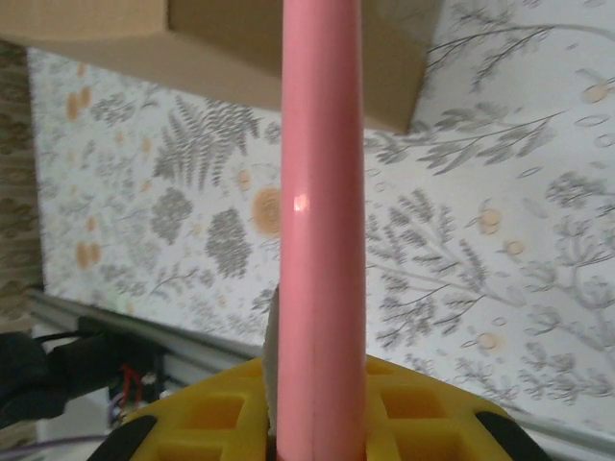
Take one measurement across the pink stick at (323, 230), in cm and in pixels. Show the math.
Actual size ≈ 1.2 cm
Opposite edges: (281, 230), (363, 230)
Size in pixels = 363 − 281 = 82 px
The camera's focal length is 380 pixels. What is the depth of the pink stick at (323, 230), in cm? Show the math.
Depth = focal length × actual size / size in pixels = 380 × 1.2 / 82 = 5.6 cm
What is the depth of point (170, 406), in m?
0.068
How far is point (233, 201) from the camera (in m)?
0.326
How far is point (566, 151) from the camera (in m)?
0.183
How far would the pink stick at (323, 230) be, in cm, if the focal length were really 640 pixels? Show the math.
Depth = focal length × actual size / size in pixels = 640 × 1.2 / 82 = 9.4 cm
